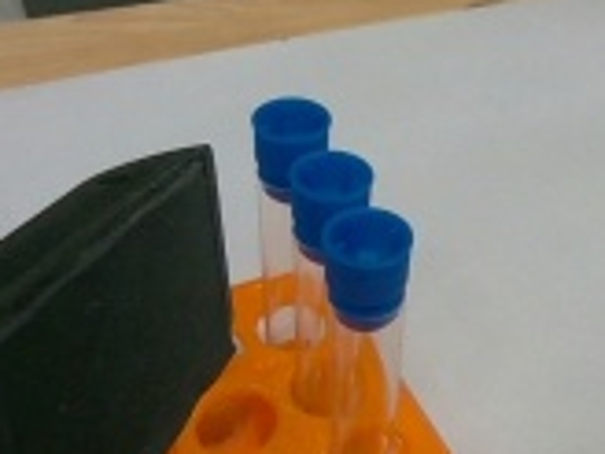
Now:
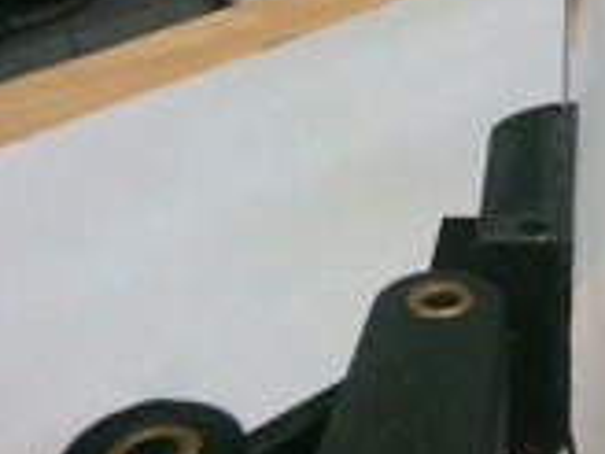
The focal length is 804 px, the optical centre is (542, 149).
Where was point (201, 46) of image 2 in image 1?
out of view
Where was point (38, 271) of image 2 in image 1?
hidden
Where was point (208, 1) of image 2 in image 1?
out of view
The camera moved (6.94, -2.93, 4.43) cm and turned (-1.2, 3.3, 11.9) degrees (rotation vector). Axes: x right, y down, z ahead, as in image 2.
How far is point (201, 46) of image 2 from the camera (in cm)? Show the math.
In image 1: out of view, so can't triangulate
Depth ≈ 47.8 cm
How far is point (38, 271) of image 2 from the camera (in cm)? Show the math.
In image 1: hidden, so can't triangulate
Depth ≈ 29.9 cm
